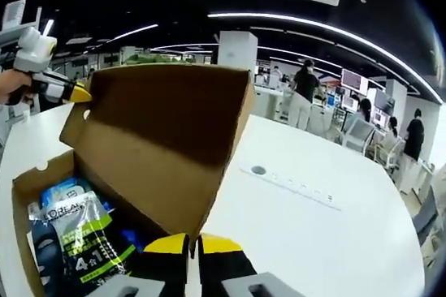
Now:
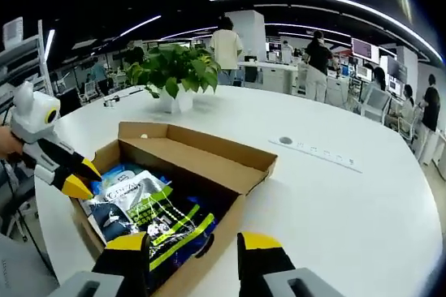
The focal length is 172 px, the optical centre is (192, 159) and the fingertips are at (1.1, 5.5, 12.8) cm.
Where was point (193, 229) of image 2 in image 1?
[124, 273]
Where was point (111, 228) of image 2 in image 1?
[45, 251]
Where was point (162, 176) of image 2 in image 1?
[105, 201]
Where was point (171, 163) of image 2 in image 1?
[113, 189]
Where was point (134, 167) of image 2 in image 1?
[84, 184]
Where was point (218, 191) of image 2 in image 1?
[156, 232]
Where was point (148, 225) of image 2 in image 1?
[78, 258]
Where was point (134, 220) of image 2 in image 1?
[65, 248]
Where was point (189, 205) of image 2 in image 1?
[124, 244]
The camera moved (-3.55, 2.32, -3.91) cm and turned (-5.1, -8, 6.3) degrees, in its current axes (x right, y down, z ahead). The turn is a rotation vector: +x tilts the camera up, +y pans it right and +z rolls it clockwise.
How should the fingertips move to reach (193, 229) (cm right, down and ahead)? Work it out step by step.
Match in image 1: (124, 273)
Lens distortion: too large to triangulate
Estimated depth ≈ 18.2 cm
Right of the camera ≈ 0.1 cm
Down from the camera ≈ 7.9 cm
From the fingertips = (right, down, depth) - fingertips = (0.1, 7.9, 18.2) - (1.1, 5.5, 12.8) = (-1.0, 2.4, 5.4) cm
Would closing now pinch that exact spot? no
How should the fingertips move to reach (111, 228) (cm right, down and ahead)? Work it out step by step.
Match in image 1: (45, 251)
Lens distortion: too large to triangulate
Estimated depth ≈ 18.7 cm
Right of the camera ≈ -10.2 cm
Down from the camera ≈ 8.7 cm
From the fingertips = (right, down, depth) - fingertips = (-10.2, 8.7, 18.7) - (1.1, 5.5, 12.8) = (-11.3, 3.2, 5.9) cm
Would closing now pinch that exact spot? no
